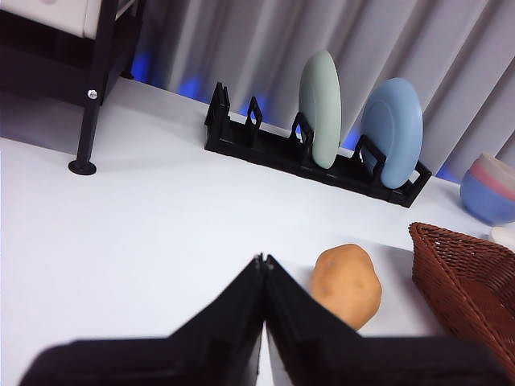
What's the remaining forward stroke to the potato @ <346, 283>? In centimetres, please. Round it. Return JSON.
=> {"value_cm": 15}
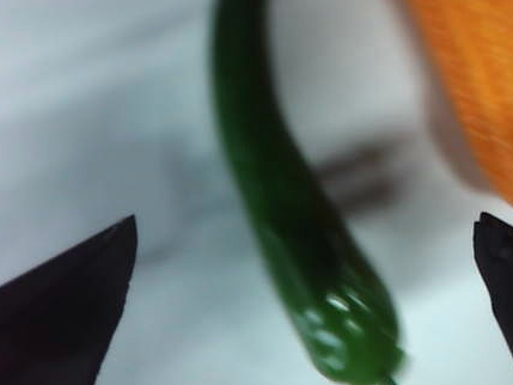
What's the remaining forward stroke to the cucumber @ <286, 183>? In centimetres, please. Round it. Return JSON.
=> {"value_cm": 3}
